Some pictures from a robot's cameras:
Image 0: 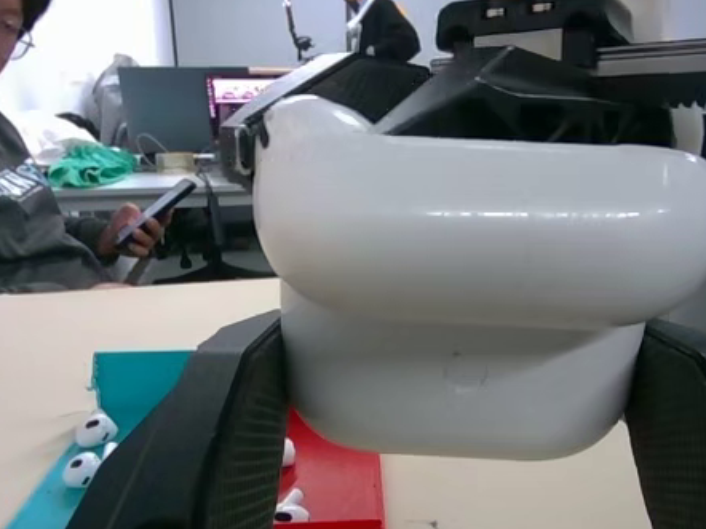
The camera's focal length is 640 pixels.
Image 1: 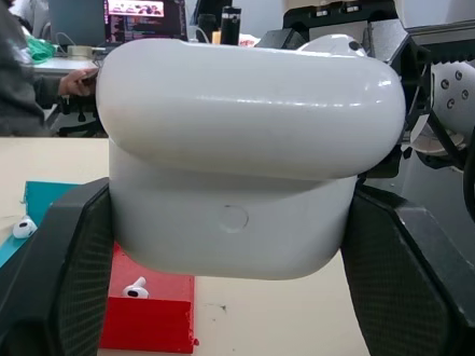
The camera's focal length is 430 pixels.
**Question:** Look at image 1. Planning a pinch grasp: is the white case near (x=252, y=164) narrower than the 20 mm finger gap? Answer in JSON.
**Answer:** {"result": false}

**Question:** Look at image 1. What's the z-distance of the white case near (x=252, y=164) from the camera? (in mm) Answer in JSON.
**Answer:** {"result_mm": 77}

